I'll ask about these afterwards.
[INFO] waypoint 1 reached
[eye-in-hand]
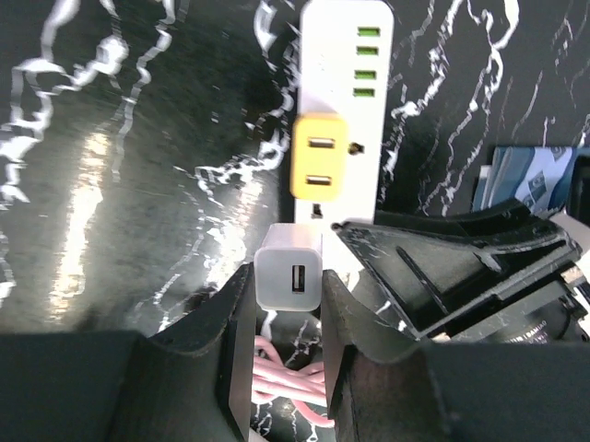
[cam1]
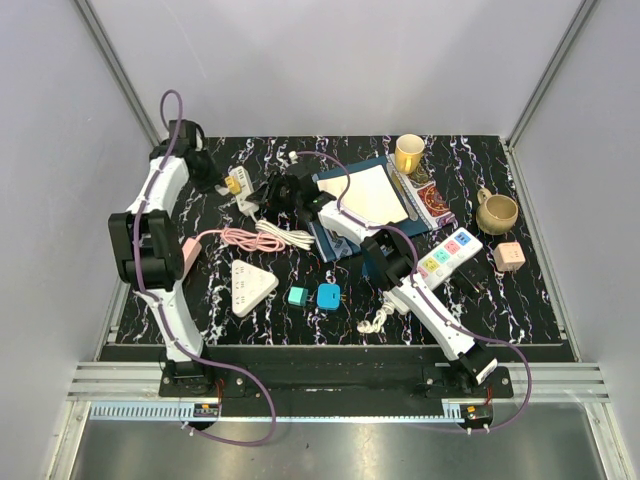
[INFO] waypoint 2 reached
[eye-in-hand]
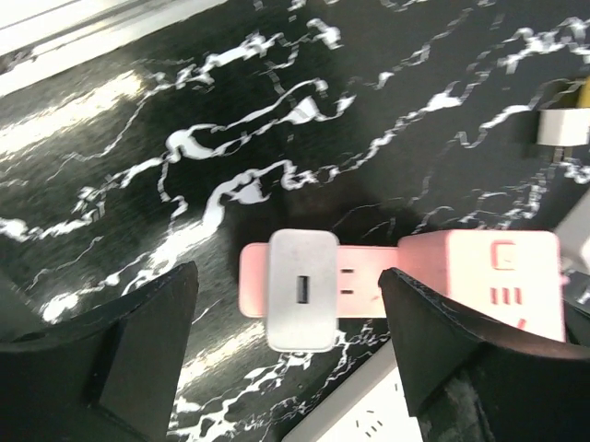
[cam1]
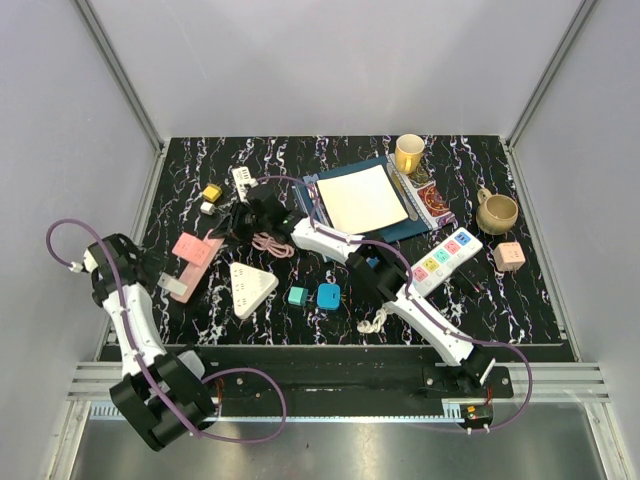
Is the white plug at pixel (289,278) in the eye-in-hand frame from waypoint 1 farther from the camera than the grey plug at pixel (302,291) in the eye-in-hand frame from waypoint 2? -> no
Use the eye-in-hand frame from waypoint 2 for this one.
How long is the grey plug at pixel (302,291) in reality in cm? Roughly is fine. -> 6cm
